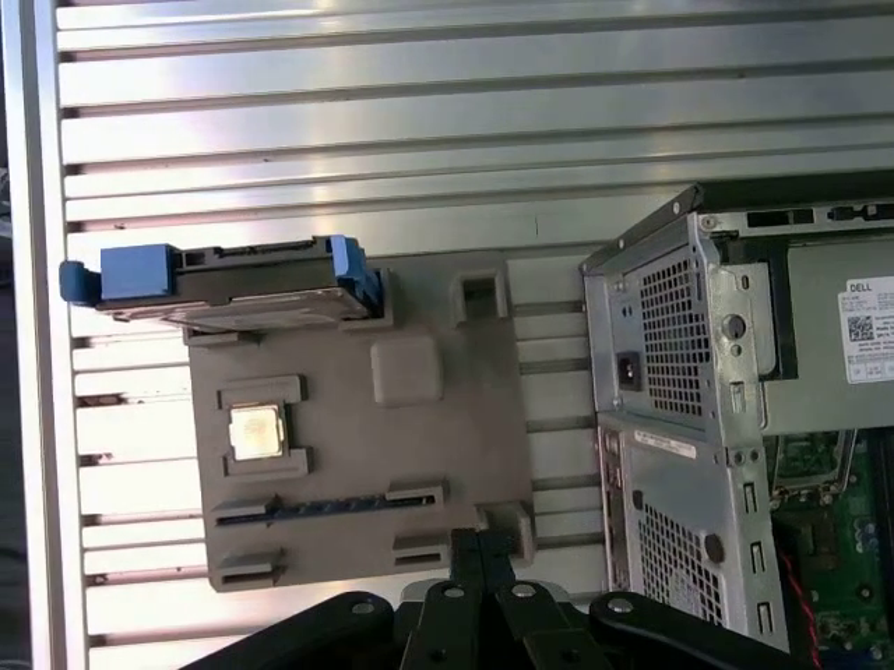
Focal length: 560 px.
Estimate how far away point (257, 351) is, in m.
0.366
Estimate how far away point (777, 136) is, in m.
0.392
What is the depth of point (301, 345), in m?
0.366
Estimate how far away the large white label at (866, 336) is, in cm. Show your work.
Physical size ≈ 4.2 cm
Opposite edges: (866, 279), (866, 381)
Size in pixels = 381 − 279 = 102 px
Depth = focal length × physical size / size in pixels = 560 × 4.2 / 102 = 23.1 cm
